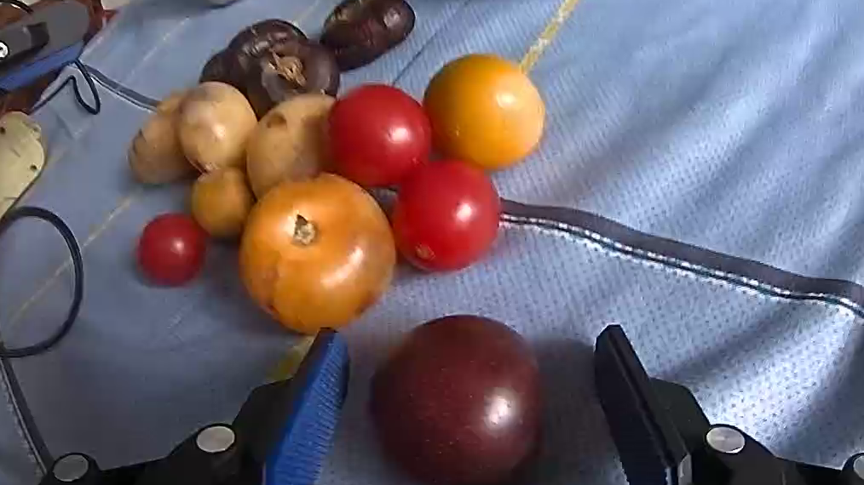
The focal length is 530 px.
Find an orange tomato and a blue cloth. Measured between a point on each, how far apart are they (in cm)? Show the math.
Orange tomato: at (486, 111), depth ~ 15.1 cm
Blue cloth: at (728, 191), depth ~ 14.3 cm
Offset across the image ~ 7.5 cm
Depth offset = 15.1 - 14.3 = 0.8 cm
Straight-line distance = sqrt(offset across the image**2 + depth offset**2) = sqrt(7.5**2 + 0.8**2) = 7.5 cm
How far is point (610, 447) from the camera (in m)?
0.108
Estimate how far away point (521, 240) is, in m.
0.152
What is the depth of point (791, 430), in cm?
9.8
